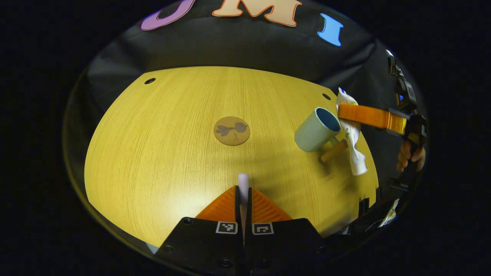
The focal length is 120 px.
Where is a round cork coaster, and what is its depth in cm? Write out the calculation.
Pixel: (231, 129)
Endpoints: (213, 131), (249, 131)
Apparent size = 249 − 213 = 36 px
Real size ≈ 8.0 cm
Depth = focal length × real size ÷ apparent size = 120 × 8.0 ÷ 36 = 26.7 cm
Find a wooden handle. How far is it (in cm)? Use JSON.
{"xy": [328, 155], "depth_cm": 21.7}
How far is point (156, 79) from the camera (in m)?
0.331
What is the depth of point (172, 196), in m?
0.165
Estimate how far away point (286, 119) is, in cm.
32.1
